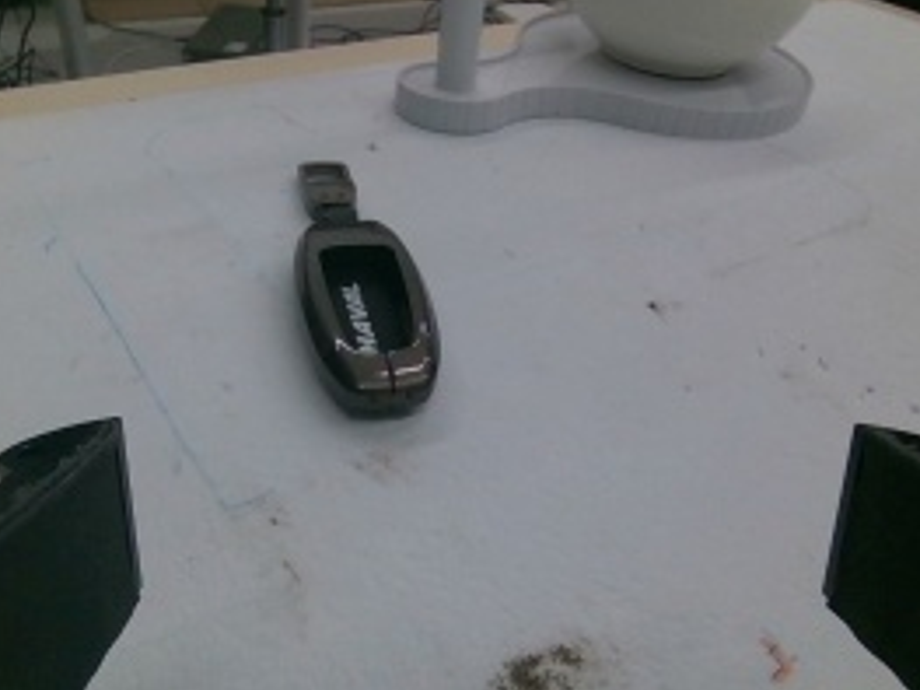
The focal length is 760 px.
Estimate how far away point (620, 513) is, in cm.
20.1
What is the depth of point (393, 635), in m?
0.170
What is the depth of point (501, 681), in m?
0.164
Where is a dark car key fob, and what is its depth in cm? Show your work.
Location: (362, 288)
Edge pixels: (304, 301), (419, 272)
Apparent span = sqrt((419 - 304)**2 + (301 - 272)**2) = 119 px
Real span ~ 3.9 cm
Depth = focal length * real span / apparent span = 760 * 3.9 / 119 = 24.9 cm
